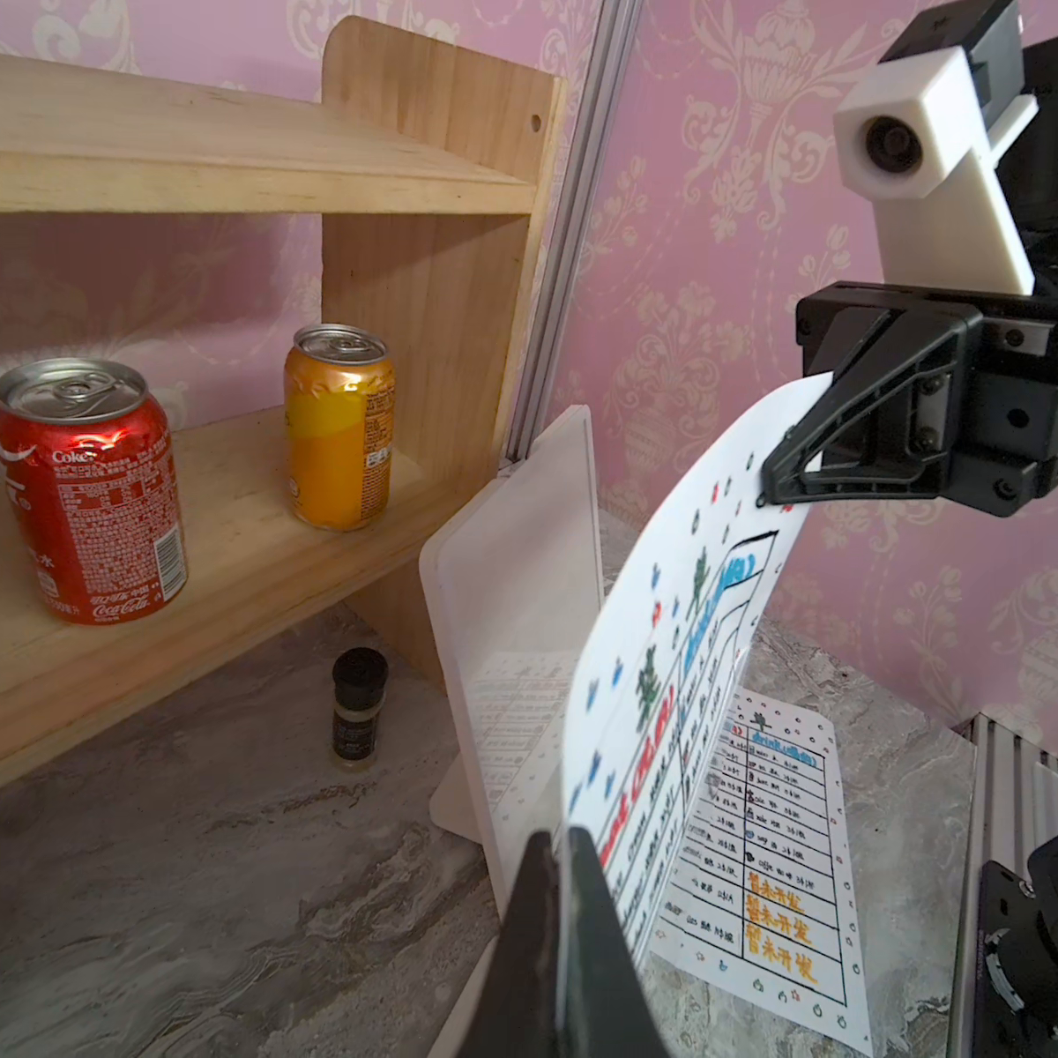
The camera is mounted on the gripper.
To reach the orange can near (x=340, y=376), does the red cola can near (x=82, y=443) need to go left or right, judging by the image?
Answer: right
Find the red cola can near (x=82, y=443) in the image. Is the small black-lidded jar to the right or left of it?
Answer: right
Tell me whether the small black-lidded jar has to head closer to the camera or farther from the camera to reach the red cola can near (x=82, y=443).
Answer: closer
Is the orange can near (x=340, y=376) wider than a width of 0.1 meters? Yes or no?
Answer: No
